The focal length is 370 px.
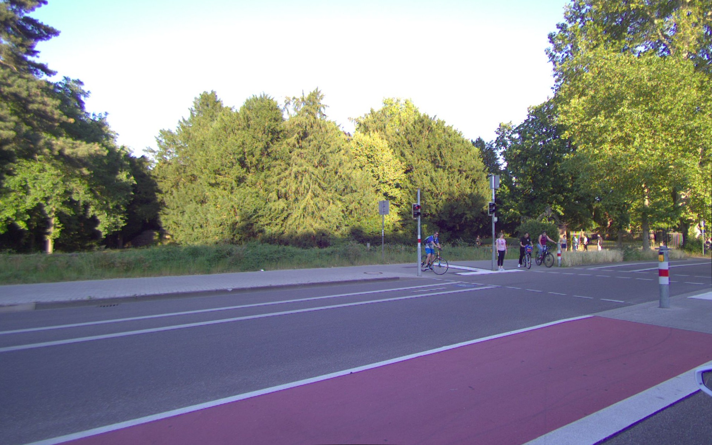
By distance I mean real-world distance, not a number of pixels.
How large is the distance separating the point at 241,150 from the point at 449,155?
21.8 metres

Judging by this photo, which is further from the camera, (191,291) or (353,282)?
(353,282)

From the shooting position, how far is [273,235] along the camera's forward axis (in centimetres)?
3446

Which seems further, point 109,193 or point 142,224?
point 142,224

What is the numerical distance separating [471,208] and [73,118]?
3833cm

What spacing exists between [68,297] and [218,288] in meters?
3.47

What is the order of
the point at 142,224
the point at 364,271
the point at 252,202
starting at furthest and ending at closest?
the point at 142,224
the point at 252,202
the point at 364,271

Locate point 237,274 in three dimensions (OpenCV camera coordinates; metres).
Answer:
(-4.48, 1.76, 13.54)

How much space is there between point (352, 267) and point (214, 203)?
22790 millimetres

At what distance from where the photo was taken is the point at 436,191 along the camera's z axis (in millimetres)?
43175

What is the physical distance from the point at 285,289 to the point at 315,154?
86.9 feet

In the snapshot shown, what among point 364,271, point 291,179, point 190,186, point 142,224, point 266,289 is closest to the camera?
point 266,289

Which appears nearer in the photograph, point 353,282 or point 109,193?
point 353,282

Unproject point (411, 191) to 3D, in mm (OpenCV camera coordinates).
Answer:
(5744, -3559, 39834)

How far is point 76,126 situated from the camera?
34469mm

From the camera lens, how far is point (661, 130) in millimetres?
26012

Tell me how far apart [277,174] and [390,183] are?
1237 cm

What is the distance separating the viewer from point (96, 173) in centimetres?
3514

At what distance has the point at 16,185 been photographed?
31.2m

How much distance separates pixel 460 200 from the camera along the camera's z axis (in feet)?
126

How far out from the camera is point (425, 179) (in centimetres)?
3931

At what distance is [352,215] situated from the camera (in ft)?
113

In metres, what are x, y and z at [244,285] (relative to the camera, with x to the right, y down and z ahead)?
(-3.48, 1.75, 11.07)
